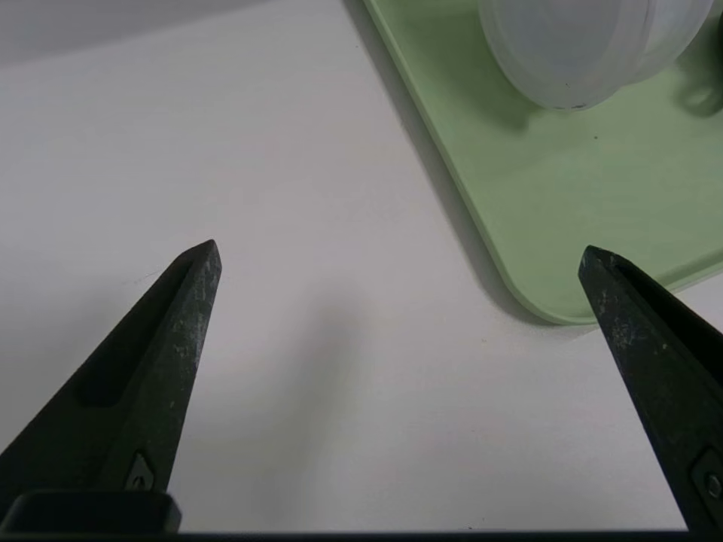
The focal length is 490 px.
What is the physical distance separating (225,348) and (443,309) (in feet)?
0.321

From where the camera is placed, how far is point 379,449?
201mm

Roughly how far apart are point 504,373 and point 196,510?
13.9 cm

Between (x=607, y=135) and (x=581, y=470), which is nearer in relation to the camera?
(x=581, y=470)

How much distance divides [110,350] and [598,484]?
0.204 metres

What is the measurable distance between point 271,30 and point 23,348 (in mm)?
195

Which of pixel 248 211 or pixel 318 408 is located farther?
pixel 248 211

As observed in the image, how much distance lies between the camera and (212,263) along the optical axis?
0.120 meters

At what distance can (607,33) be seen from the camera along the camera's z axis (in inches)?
7.63

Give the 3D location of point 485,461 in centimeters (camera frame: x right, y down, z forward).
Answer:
(5.2, 8.0, 20.4)

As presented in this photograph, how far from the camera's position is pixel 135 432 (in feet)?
0.245

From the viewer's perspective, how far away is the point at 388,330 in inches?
8.53

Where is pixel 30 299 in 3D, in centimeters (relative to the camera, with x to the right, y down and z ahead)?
(-14.1, 1.2, 20.5)

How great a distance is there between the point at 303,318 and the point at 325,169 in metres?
0.075

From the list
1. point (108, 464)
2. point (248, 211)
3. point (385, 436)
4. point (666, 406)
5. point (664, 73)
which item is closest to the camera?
point (108, 464)

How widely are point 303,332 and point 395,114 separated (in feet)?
0.401

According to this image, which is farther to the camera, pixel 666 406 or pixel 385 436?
pixel 385 436

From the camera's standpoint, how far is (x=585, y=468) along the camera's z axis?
0.207 meters

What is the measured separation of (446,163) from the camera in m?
0.238

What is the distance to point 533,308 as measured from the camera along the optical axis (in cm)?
21.9

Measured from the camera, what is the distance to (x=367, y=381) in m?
0.209

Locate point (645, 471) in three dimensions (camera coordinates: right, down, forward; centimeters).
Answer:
(12.4, 8.7, 20.9)

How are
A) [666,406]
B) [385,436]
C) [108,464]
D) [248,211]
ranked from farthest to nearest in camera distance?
[248,211] → [385,436] → [666,406] → [108,464]
